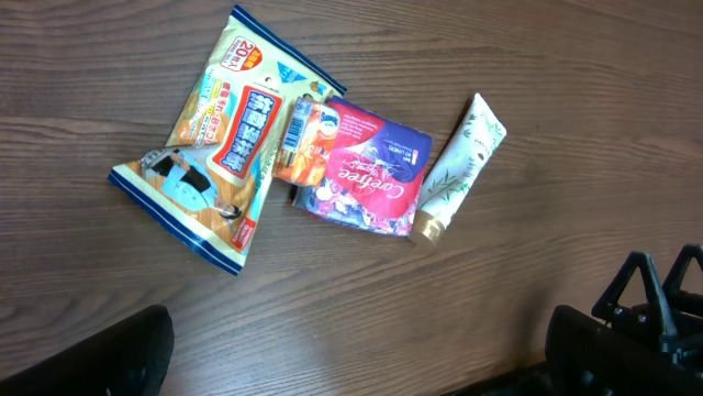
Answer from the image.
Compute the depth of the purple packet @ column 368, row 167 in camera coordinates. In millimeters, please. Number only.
368
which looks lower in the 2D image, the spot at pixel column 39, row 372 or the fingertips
the spot at pixel column 39, row 372
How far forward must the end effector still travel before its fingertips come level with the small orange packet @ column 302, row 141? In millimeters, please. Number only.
232
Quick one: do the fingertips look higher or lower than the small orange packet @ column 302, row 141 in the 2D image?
lower
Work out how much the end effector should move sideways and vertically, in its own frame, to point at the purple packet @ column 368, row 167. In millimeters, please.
right: 16; down: 61
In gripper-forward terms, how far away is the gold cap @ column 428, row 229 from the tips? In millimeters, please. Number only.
288
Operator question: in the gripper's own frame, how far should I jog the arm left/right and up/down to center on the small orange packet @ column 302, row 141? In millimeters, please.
left: 44; down: 20
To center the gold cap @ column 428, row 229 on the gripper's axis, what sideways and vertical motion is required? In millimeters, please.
right: 89; down: 143
